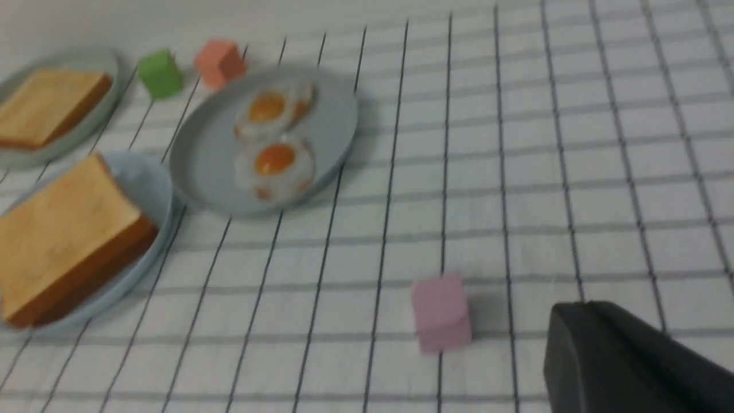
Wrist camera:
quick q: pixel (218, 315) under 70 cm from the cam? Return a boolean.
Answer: true
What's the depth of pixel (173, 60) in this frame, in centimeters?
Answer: Estimated at 59 cm.
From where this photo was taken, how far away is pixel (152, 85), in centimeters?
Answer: 58 cm.
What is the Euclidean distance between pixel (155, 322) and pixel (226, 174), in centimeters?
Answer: Roughly 15 cm in a straight line.
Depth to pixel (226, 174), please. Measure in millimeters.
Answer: Approximately 496 mm.
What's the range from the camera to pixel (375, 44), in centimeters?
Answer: About 58 cm from the camera.
